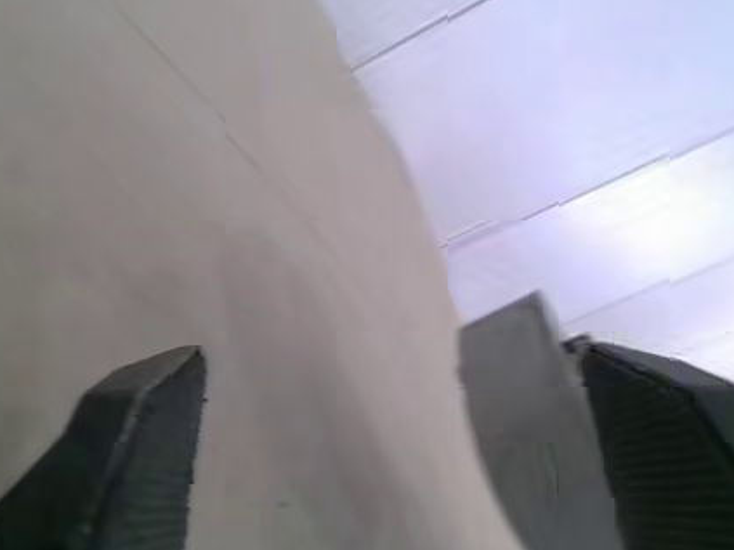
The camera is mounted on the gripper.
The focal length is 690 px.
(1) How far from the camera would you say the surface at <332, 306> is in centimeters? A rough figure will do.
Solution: Approx. 29 centimetres.
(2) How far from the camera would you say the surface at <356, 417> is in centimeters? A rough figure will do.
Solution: Approx. 26 centimetres.
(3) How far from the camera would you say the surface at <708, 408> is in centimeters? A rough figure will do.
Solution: Approx. 7 centimetres.
